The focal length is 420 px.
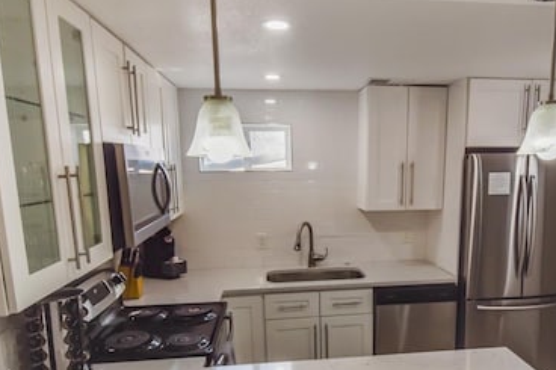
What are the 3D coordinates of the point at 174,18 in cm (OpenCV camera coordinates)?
(-38, -63, 182)

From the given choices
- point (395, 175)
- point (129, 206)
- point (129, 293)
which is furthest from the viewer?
point (395, 175)

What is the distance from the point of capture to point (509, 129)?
109 inches

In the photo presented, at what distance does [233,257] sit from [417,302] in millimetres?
1466

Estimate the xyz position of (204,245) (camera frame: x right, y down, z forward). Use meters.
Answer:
(-0.55, 0.49, 3.38)

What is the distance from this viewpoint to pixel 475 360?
1.49 m

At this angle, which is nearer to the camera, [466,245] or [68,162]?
[68,162]

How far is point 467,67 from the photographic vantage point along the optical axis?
2.52 m

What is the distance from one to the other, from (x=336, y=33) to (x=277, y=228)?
1784 mm

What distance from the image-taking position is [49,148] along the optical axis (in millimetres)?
1355

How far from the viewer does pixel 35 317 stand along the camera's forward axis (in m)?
1.48

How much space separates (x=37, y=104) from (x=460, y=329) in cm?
273

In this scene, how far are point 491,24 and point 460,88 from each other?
1.17 m

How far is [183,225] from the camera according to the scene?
3378 mm

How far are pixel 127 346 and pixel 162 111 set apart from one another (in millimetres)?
1502

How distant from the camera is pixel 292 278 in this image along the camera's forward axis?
3.25 metres

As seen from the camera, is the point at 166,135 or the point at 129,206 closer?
the point at 129,206

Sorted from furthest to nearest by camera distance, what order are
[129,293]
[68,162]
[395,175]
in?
1. [395,175]
2. [129,293]
3. [68,162]

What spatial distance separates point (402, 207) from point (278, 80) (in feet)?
4.17

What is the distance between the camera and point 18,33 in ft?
4.26

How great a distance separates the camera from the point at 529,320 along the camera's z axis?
8.85 ft

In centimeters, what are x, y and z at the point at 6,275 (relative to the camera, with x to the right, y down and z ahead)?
(-66, 23, 112)

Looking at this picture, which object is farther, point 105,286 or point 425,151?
point 425,151
